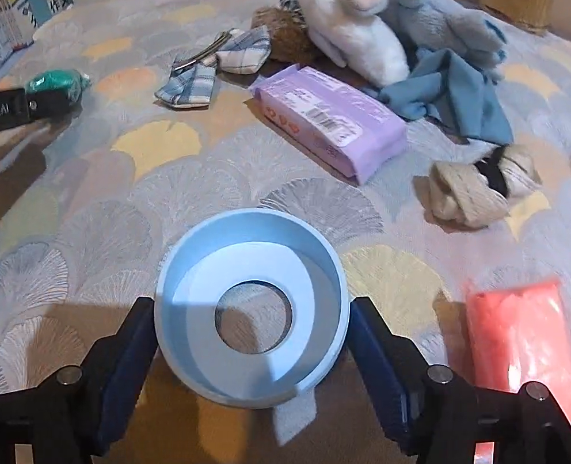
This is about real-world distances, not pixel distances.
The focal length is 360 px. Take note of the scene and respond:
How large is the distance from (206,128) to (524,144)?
0.194m

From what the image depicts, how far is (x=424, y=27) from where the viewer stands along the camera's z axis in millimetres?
175

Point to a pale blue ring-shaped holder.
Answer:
(252, 317)

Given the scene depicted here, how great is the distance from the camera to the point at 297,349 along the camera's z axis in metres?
0.116

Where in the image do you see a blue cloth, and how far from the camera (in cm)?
(459, 95), 16.9 cm

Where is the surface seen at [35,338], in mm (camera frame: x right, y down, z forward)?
(-108, 49, 123)

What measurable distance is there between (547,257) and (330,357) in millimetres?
119

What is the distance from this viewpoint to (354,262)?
5.57 inches

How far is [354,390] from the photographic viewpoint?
0.113 metres

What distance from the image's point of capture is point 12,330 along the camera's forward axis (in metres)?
0.124

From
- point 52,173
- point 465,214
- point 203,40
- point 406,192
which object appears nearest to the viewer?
point 465,214

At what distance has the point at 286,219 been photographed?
125 millimetres

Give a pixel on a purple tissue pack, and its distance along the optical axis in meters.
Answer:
(327, 118), 0.163 meters

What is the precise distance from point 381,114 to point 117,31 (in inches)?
11.81

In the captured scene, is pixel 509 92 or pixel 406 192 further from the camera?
pixel 509 92

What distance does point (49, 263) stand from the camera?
0.145 meters

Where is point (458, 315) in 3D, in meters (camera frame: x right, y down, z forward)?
(0.068, 0.033, 0.126)

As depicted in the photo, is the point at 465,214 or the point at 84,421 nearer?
the point at 84,421

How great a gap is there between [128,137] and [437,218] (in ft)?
0.582

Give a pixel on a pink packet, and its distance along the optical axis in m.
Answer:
[520, 337], 0.095 m

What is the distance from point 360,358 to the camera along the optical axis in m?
0.103
